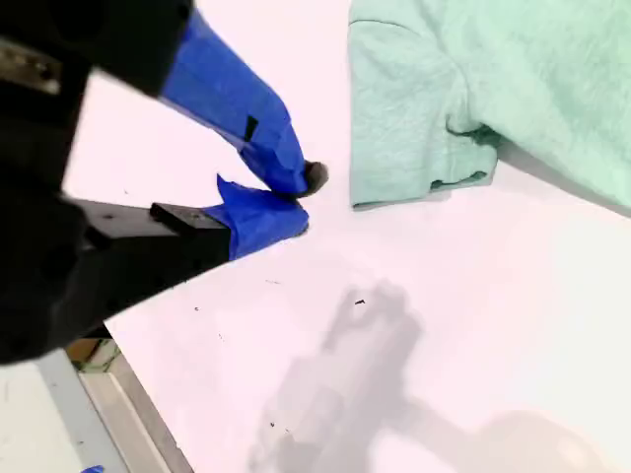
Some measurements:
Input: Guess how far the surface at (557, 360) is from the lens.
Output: Roughly 14.4 centimetres.
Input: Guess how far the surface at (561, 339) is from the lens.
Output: Roughly 14.5 centimetres.
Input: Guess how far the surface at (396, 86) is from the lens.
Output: Roughly 20.7 centimetres.
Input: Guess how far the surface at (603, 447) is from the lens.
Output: Roughly 13.2 centimetres.
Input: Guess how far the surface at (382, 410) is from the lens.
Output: Roughly 17.6 centimetres.
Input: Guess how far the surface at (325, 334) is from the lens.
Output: Roughly 20.0 centimetres.
